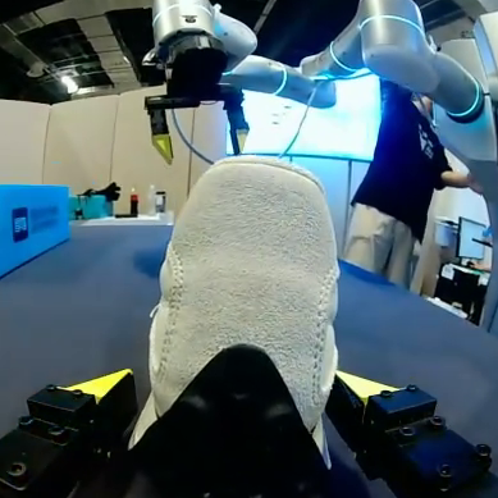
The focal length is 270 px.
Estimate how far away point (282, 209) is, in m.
0.07
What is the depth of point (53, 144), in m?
2.04
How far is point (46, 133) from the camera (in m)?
2.01
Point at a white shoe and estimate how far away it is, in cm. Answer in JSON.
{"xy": [249, 275], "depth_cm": 6.1}
